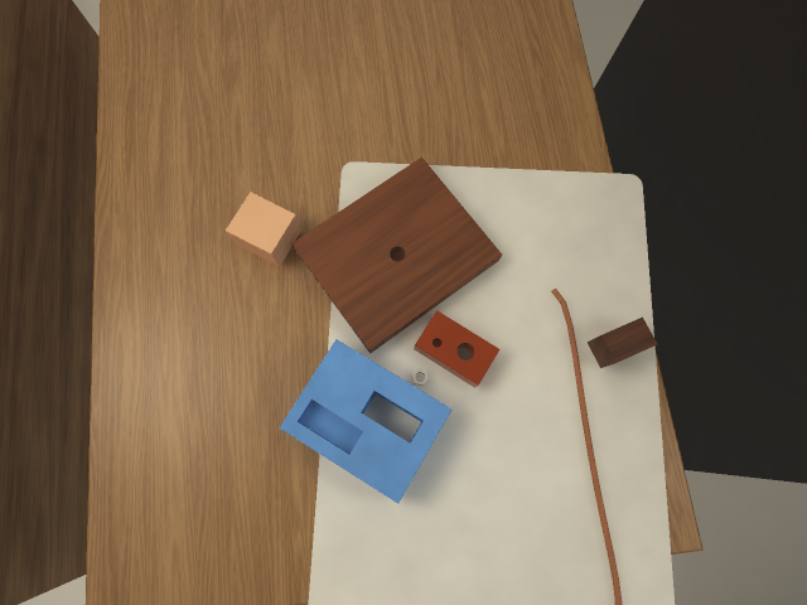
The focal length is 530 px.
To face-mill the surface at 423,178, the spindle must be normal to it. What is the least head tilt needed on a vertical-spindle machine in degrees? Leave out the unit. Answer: 0
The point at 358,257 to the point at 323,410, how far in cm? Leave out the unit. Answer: 13.9
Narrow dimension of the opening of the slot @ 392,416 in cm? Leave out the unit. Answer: 2.1
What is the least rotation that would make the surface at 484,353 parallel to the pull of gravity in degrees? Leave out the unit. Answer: 90
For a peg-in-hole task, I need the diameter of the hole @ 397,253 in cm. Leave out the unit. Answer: 1.4
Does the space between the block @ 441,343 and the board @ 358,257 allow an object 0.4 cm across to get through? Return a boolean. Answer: true
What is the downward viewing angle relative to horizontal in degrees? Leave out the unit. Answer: 76
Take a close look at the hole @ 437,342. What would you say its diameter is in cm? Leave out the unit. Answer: 0.8
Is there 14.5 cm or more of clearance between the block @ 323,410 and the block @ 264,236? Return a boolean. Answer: false
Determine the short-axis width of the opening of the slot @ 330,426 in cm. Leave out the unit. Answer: 2.1
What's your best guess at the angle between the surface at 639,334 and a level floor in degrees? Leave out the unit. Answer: 0
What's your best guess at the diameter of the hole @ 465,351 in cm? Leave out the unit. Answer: 1.5
